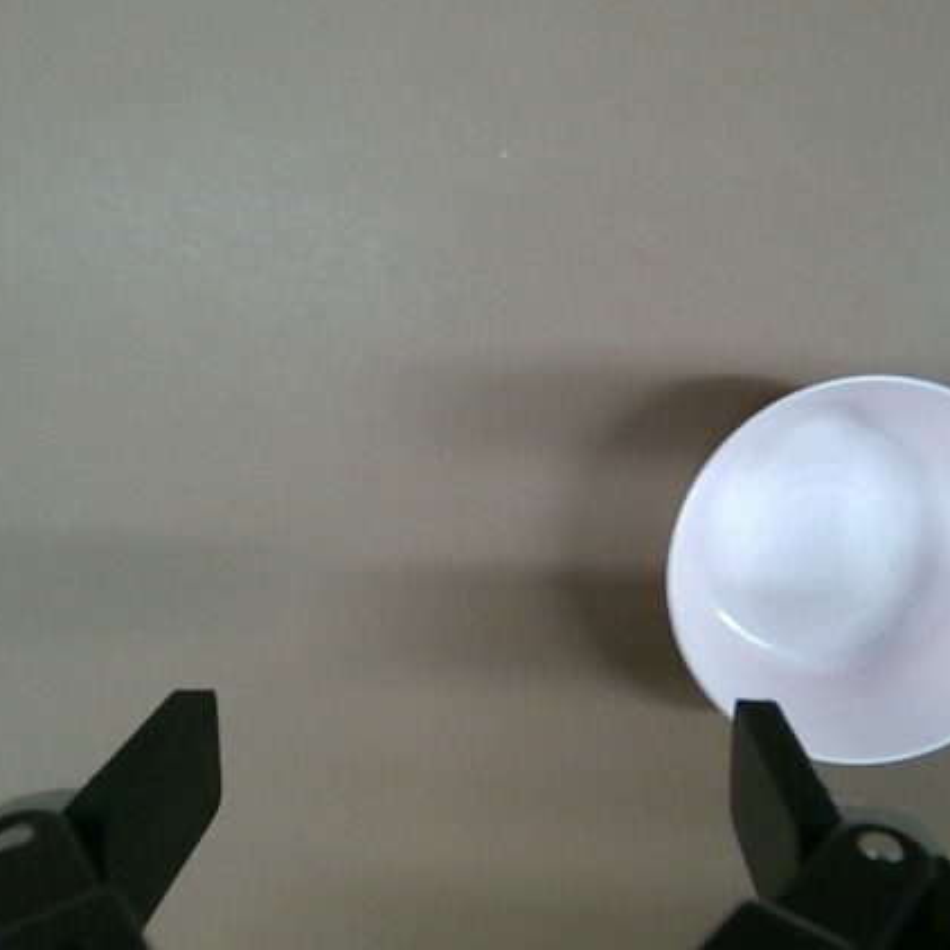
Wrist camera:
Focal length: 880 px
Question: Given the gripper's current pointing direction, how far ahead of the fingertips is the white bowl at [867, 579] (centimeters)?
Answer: 14

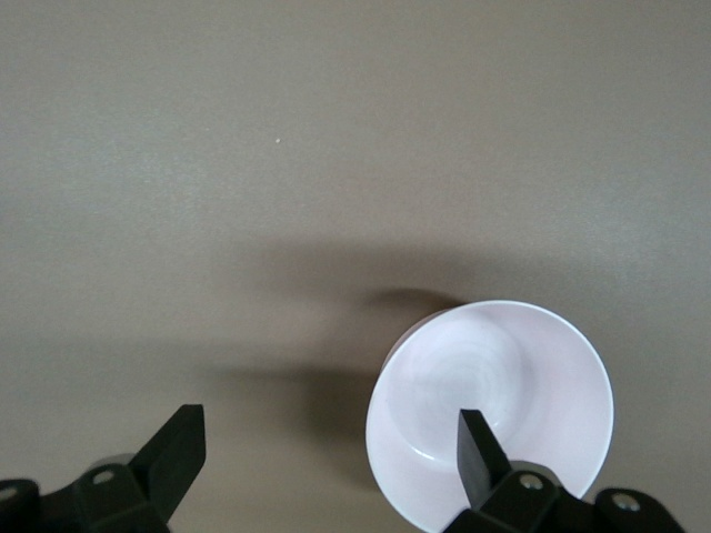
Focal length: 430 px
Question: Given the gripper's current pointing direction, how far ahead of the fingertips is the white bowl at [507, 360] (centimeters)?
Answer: 8

